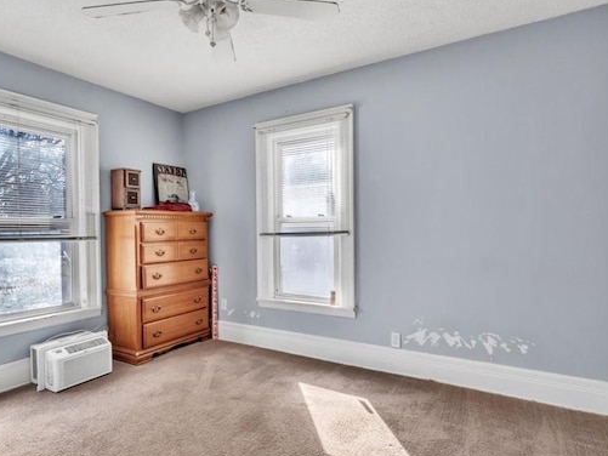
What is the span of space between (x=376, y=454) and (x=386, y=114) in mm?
2375

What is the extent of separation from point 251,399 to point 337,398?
579 mm

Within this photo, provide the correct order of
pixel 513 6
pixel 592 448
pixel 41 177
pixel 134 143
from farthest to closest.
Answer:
pixel 134 143
pixel 41 177
pixel 513 6
pixel 592 448

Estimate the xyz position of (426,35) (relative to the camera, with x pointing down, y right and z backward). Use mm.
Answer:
(-1335, 842, -2715)

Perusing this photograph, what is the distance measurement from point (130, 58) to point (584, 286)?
351cm

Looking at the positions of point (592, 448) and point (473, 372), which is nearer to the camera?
point (592, 448)

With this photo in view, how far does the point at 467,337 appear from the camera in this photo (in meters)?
2.77

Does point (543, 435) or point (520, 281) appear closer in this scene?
point (543, 435)

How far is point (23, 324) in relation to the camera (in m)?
2.67

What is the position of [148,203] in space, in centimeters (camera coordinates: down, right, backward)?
(-25, -160, -375)

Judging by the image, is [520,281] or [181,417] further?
[520,281]

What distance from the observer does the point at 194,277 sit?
12.2ft

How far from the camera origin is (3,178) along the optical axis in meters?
2.62

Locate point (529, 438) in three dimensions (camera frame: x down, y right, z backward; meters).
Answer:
(1.14, 1.21, -2.10)

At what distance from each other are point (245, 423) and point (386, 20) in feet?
8.70

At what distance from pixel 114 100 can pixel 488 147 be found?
126 inches

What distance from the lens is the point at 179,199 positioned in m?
4.01

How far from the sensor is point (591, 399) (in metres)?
2.41

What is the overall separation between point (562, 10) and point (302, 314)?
284 cm

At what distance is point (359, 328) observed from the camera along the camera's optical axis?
316 cm

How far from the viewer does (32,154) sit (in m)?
2.82

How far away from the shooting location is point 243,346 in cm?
363

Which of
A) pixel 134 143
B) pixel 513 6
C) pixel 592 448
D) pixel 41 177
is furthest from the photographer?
pixel 134 143
